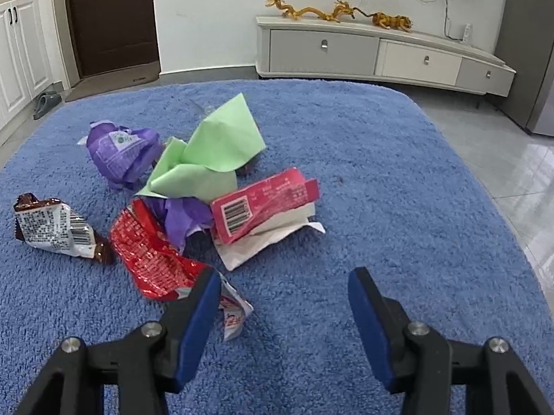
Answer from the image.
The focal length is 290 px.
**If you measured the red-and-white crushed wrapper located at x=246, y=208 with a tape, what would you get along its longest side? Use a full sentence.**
The maximum extent of the red-and-white crushed wrapper located at x=246, y=208 is roughly 68 millimetres.

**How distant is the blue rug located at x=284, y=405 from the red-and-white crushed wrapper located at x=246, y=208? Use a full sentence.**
A string stretched from the red-and-white crushed wrapper located at x=246, y=208 to the blue rug located at x=284, y=405 would measure 117 millimetres.

